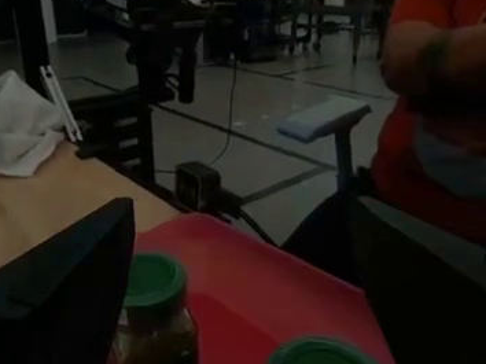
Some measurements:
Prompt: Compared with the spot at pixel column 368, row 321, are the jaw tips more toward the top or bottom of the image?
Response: The jaw tips are nearer the top of the image than the spot at pixel column 368, row 321.

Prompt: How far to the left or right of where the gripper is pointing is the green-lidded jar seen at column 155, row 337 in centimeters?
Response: 3.5 cm to the left.

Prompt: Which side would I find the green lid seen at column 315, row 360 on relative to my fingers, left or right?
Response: Going by the photo, right.

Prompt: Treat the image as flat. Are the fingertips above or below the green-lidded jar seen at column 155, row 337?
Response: The fingertips appear above the green-lidded jar seen at column 155, row 337 in the image.

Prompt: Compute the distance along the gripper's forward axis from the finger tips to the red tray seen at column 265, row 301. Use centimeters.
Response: 18.5 cm more.

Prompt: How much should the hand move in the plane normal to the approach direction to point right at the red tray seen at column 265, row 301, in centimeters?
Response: Move 3.5 cm to the right and 17.7 cm down.

